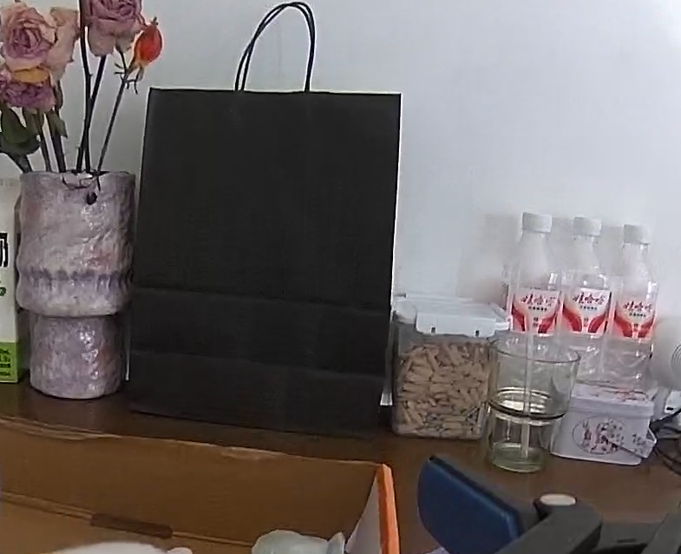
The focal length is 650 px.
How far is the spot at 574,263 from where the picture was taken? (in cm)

67.6

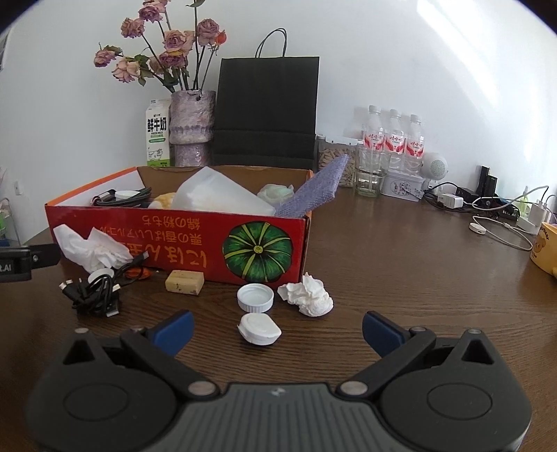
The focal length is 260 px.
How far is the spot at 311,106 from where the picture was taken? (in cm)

53.3

